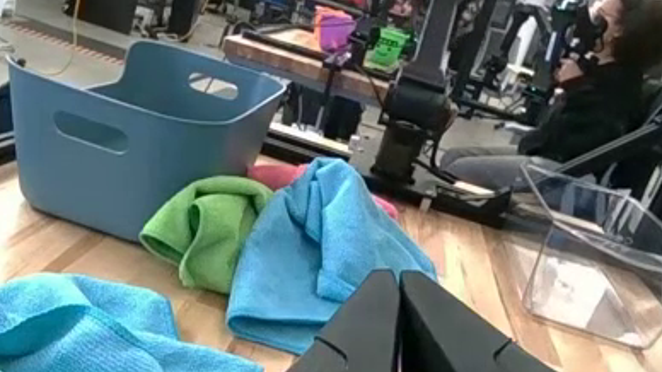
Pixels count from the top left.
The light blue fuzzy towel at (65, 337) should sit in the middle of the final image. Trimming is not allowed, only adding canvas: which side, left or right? left
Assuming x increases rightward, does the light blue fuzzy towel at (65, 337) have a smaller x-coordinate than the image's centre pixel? yes
